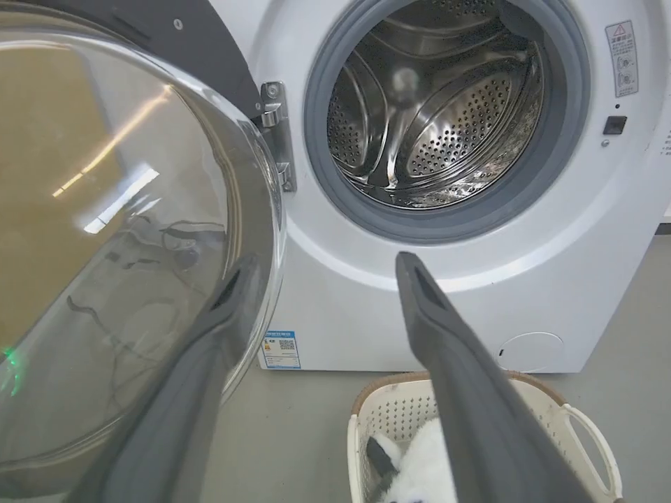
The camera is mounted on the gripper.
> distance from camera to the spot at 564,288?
518 mm
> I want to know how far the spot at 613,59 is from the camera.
356 mm
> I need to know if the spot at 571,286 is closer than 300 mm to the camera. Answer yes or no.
no
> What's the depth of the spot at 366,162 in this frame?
829 mm
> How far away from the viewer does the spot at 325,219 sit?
499 mm
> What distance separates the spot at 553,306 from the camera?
539 mm
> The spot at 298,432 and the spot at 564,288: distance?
497 mm
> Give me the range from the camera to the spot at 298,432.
606 mm
